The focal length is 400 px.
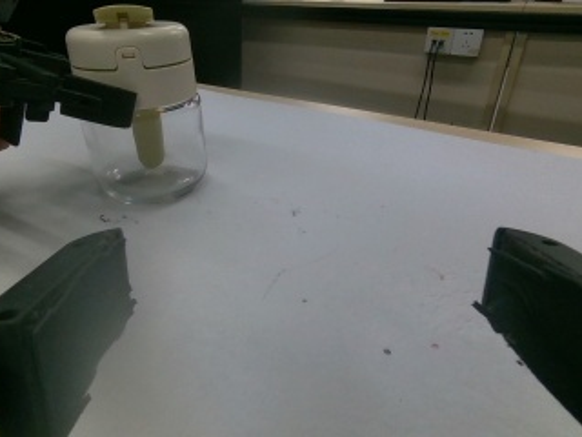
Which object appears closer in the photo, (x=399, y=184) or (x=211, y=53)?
(x=399, y=184)

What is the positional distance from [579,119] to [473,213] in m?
1.32

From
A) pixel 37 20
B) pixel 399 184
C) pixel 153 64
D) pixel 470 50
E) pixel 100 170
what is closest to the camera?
pixel 153 64

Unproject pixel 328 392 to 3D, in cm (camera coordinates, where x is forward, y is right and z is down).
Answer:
(15.6, 1.5, 6.8)

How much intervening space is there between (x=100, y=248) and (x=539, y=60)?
5.064 ft

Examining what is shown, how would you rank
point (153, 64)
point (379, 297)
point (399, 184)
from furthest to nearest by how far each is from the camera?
point (399, 184) → point (153, 64) → point (379, 297)

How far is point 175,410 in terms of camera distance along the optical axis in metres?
0.15

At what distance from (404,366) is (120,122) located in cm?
20.6

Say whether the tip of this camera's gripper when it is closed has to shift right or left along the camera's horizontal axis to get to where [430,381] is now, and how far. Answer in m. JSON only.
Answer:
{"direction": "right", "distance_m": 0.053}

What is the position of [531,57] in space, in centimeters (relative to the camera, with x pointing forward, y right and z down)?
(128.7, 76.4, -51.2)

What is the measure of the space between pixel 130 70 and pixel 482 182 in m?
0.27

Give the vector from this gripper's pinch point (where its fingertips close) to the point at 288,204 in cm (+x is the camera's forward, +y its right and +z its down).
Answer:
(17.1, -0.5, -1.6)

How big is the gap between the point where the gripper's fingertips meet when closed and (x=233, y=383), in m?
0.08

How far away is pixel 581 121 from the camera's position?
128.8cm

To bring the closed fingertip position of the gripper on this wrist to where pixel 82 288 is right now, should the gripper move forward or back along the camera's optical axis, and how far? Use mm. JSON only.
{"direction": "back", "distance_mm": 45}

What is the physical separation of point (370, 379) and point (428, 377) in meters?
0.02

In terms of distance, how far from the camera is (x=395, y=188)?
308 millimetres

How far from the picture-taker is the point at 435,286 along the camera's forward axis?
21.2cm

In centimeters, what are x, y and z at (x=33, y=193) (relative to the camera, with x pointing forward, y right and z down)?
(29.4, -19.9, -1.9)

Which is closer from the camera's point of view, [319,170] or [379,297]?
[379,297]

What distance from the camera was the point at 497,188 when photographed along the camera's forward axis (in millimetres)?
309

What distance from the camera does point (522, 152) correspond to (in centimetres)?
37.0

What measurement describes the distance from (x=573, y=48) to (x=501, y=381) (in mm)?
1432

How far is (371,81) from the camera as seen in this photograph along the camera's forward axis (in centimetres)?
151.7

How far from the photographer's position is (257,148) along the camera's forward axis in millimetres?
377

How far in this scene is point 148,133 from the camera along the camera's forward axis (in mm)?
252

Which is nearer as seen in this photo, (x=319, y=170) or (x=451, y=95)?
(x=319, y=170)
